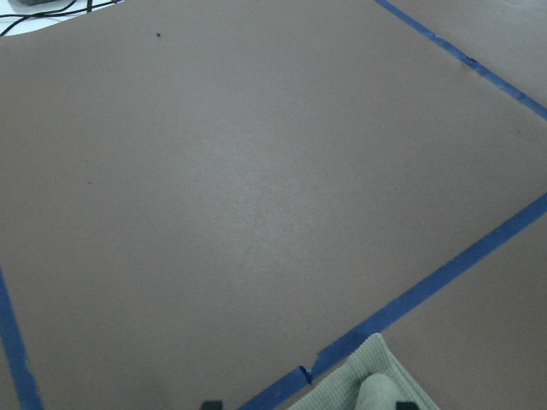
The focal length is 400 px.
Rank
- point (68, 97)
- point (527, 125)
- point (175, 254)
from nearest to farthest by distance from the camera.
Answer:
point (175, 254) < point (527, 125) < point (68, 97)

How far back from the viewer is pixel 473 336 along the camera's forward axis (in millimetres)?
216

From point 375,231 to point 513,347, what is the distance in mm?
97

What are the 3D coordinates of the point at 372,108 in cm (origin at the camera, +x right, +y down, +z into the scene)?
(7.8, -7.7, 31.7)

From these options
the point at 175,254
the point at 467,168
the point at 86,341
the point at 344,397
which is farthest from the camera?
the point at 467,168

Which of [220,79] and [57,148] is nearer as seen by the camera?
[57,148]

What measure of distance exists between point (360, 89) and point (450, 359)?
0.709ft

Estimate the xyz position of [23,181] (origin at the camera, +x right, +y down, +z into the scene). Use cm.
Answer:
(-17.9, -1.6, 28.2)

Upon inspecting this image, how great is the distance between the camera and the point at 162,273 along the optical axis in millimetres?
240

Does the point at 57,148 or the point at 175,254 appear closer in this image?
the point at 175,254

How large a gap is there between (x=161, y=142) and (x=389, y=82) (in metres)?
0.194

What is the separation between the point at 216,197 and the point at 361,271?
0.108 metres

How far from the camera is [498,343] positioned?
8.41 inches

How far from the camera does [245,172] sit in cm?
28.3

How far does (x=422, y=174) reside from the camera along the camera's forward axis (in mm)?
278

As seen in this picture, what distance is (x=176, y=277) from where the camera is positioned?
0.784 ft

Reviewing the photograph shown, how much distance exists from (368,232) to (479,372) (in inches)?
3.80

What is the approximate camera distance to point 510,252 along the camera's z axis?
244mm

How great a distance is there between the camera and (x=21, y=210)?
26.8 cm

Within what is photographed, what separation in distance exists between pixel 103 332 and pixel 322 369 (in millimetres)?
122

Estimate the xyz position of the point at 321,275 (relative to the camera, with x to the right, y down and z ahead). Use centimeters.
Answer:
(2.8, 4.3, 23.8)

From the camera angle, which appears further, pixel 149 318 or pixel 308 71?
pixel 308 71

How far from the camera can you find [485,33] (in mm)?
369
